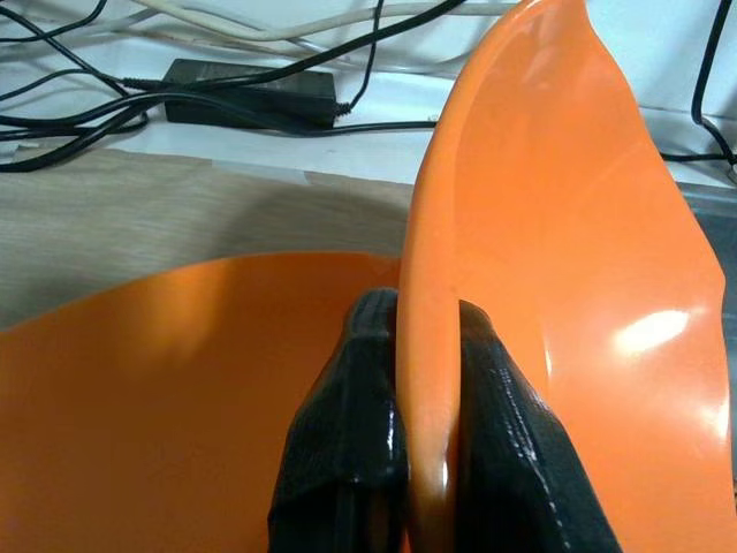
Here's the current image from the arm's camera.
Prompt: Tell me the distance between the camera and the power brick at (248, 95).
1: 71.7 cm
2: 36.4 cm
Response: 2

Prompt: Farther one, point (68, 180) or point (630, 112)?
1: point (68, 180)
2: point (630, 112)
Response: 1

Prompt: Depth to point (161, 144), please.
1: 20.9 cm
2: 55.6 cm
3: 12.8 cm
4: 34.1 cm
Response: 4

Prompt: Depth reading at point (648, 63)?
1: 149.6 cm
2: 79.0 cm
3: 22.0 cm
4: 41.7 cm
Response: 4

Prompt: How far back from the lens is point (291, 86)?
1: 37.1 cm
2: 61.9 cm
Response: 1

Prompt: Which is at a greater distance from the camera, point (658, 414) or point (362, 161)?
1: point (658, 414)
2: point (362, 161)
Response: 2

Prompt: Please compute the straight-line distance between the power brick at (248, 95) and point (68, 180).
1: 14.4 cm
2: 64.7 cm
3: 30.5 cm
Response: 1

